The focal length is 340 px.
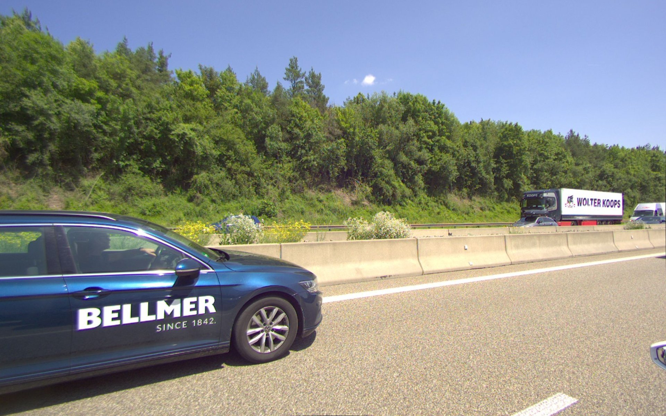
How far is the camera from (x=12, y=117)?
2741cm

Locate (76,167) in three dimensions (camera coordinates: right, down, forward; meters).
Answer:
(-22.70, -3.62, 29.89)

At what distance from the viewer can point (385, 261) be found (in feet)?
25.2

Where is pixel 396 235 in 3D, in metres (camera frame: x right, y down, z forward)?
(1.46, 0.58, 8.11)

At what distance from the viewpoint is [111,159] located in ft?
94.5

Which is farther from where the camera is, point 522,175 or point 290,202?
point 522,175

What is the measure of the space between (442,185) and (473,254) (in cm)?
4501

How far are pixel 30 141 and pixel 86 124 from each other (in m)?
4.00

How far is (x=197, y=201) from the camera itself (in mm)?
30785

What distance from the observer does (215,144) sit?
34179mm

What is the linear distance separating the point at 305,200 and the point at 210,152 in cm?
1063

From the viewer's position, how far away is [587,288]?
669cm

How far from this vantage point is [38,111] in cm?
2659

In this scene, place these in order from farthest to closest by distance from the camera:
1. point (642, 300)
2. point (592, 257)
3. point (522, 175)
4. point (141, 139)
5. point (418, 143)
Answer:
1. point (522, 175)
2. point (418, 143)
3. point (141, 139)
4. point (592, 257)
5. point (642, 300)

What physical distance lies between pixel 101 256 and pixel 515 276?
777 cm

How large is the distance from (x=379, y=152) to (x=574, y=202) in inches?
883

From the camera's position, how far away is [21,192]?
85.2ft

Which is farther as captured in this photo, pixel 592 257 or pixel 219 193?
pixel 219 193

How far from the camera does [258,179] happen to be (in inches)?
1393

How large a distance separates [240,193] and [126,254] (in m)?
32.1

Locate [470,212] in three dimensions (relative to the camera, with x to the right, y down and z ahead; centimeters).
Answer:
(1846, 27, 4681)

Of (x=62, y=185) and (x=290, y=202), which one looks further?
(x=290, y=202)

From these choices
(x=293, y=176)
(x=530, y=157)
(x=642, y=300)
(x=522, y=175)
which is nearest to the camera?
(x=642, y=300)
